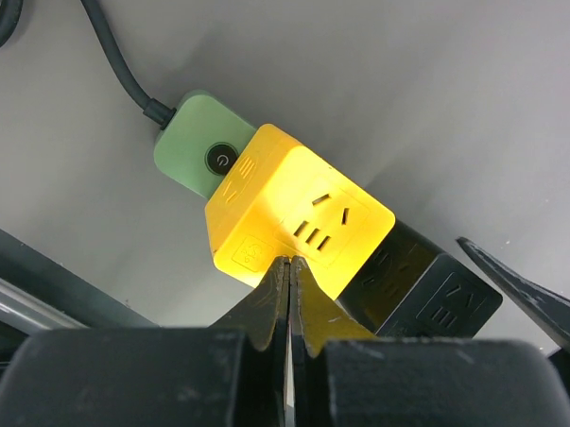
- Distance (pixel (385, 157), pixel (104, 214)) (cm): 17.8
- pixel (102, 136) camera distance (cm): 19.8
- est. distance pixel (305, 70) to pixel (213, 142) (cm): 7.1
